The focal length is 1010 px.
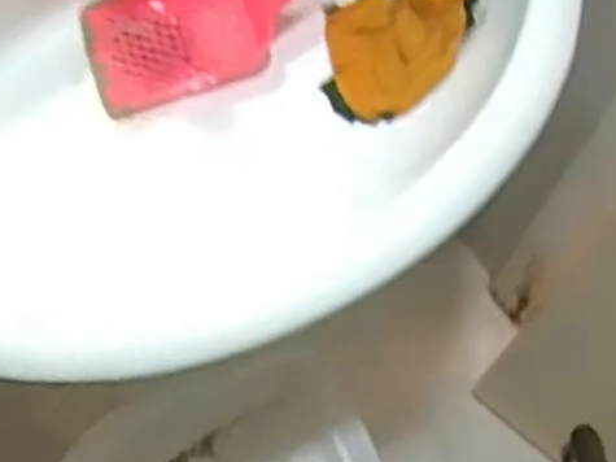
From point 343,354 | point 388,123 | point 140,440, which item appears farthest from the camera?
point 343,354

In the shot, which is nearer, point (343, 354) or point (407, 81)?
point (407, 81)

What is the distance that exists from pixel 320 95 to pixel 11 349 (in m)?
0.301

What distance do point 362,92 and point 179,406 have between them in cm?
31.5

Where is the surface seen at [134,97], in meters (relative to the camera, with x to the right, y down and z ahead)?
(-0.123, -0.094, 0.721)

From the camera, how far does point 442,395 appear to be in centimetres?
123.2

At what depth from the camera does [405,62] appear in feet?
2.240

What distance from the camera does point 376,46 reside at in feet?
2.304

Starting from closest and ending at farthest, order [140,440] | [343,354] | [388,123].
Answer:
[388,123], [140,440], [343,354]

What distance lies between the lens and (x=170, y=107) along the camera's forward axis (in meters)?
0.724

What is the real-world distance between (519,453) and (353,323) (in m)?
0.258

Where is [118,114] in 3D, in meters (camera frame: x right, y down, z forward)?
(-0.132, -0.081, 0.713)

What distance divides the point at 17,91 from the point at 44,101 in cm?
1.9

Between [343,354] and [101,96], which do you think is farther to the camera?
[343,354]

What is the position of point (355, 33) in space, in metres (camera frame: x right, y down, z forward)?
(0.034, -0.140, 0.715)

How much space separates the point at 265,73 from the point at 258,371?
27.0 cm

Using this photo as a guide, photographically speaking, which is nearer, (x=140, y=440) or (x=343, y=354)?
(x=140, y=440)

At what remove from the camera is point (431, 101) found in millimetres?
670

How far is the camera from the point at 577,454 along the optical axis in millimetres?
804

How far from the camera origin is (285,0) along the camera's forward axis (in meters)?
0.699

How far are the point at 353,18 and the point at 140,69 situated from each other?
15.7 cm

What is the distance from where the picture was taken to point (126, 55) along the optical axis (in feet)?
2.409

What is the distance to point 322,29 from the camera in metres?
0.736
